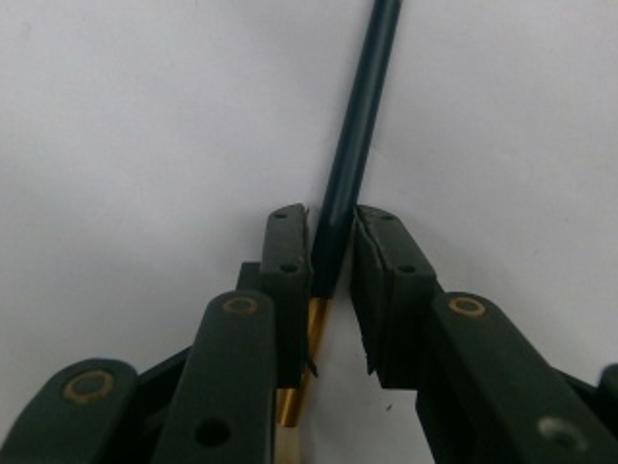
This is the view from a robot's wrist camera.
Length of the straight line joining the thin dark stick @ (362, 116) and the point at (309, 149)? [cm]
1.6 cm
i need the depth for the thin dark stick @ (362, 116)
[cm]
10.7 cm
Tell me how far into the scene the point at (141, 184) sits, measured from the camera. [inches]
4.2 in
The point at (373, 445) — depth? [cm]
12.3 cm
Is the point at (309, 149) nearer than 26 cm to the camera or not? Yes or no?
yes
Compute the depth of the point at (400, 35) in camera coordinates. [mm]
107 mm
